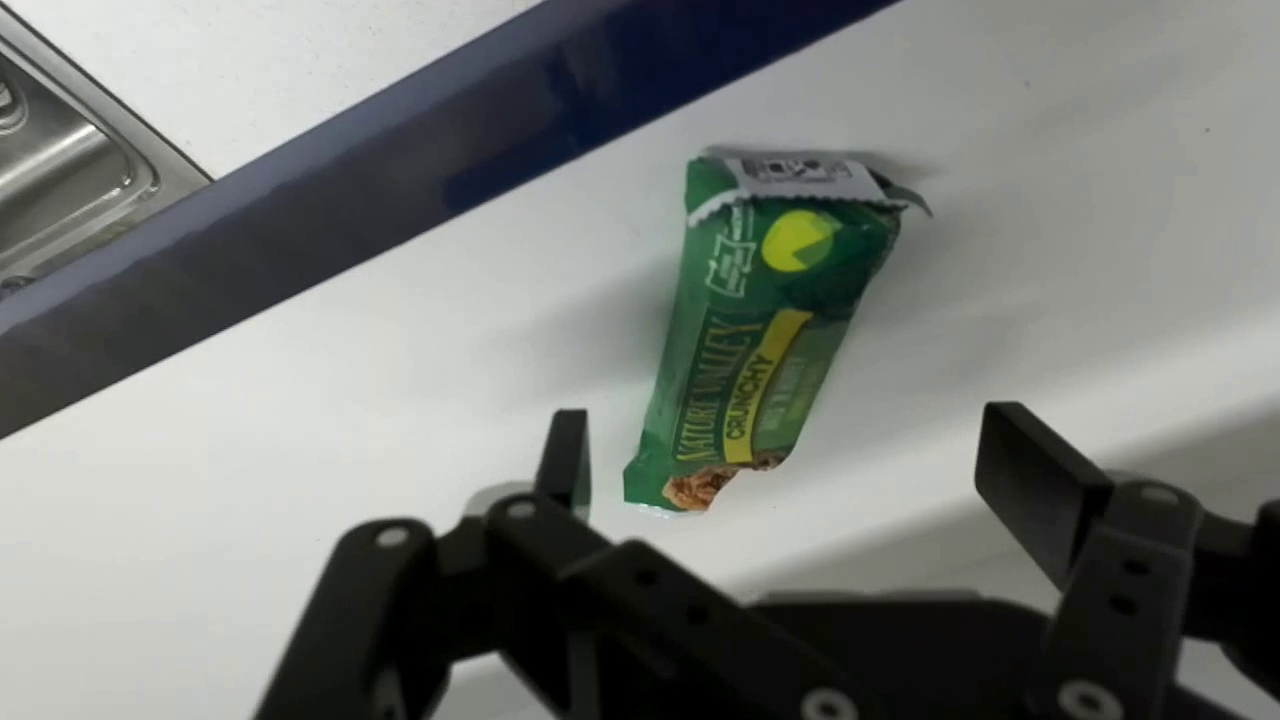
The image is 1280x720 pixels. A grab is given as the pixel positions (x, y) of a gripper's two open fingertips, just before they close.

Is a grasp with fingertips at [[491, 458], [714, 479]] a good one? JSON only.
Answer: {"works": false, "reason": "off_balance"}

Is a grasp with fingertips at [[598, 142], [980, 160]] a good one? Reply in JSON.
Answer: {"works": false, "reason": "slips"}

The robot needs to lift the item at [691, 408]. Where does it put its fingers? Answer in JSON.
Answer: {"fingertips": [[619, 368], [839, 358]]}

